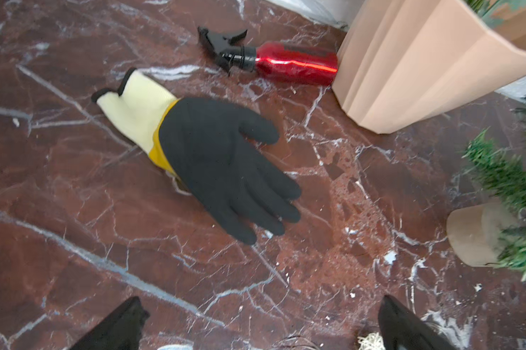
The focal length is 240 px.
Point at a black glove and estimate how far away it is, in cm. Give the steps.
Location: (227, 168)
Endpoints: (133, 68), (297, 222)
Span in pixels = sqrt((297 - 133)^2 + (222 - 68)^2) = 225 px
True span: about 24.9 cm
Depth = focal length * true span / span in pixels = 240 * 24.9 / 225 = 26.6 cm
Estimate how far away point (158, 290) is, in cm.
22.9
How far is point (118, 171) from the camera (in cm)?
25.0
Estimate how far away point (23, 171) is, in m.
0.225
